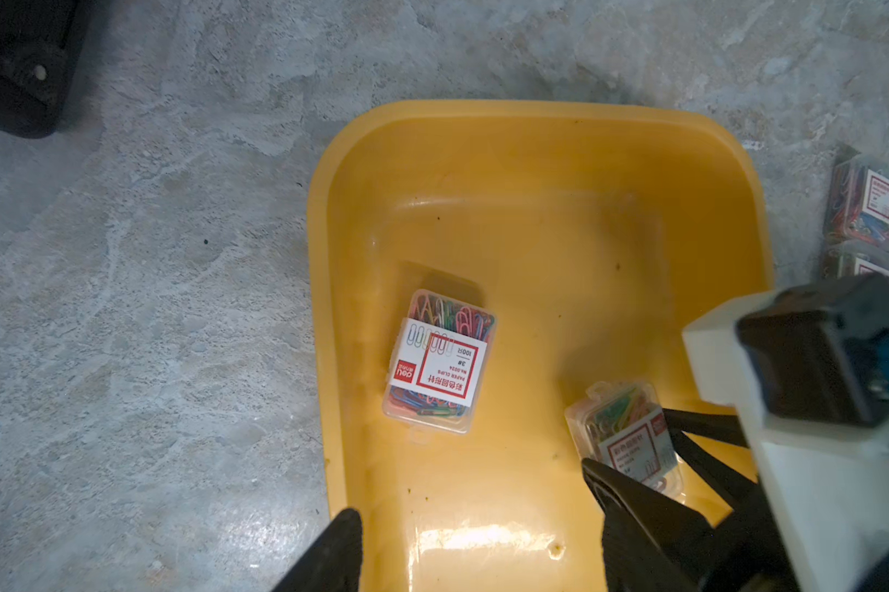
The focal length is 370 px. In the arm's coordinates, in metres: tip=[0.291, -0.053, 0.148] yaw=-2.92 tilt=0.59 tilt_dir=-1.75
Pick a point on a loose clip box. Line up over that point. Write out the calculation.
Loose clip box: at (440, 370)
Where the gripper would land: (429, 424)
Error right in the image ≈ 0.005 m
Error up in the image ≈ 0.029 m
Image right, in the arm's axes = (cos(yaw), sin(yaw)) = (cos(-2.92), sin(-2.92)) = (-0.976, -0.220)
Image up, in the arm's axes = (-sin(yaw), cos(yaw)) = (0.220, -0.976)
Move = error right · image right + error up · image up = 0.005 · (-0.976, -0.220) + 0.029 · (0.220, -0.976) = (0.002, -0.029) m
New position = tip + move = (0.291, -0.053) + (0.002, -0.029) = (0.293, -0.082) m
Distance to move = √(0.002² + (-0.029)²) = 0.029 m
Lined up before the move (within 0.02 m)? 0.029 ≥ 0.02, so no
